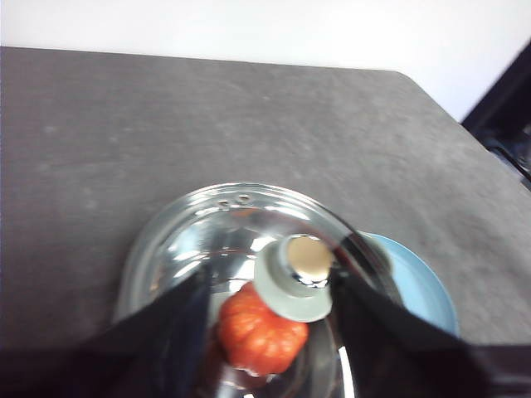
For the arm to point straight at the pumpkin, its up/down shift in the gripper's own frame is 5.6 in down.
In camera coordinates, the pumpkin has a depth of 12.0 in.
Lining my fingers up with the pumpkin takes a sideways move of 0.3 in left.
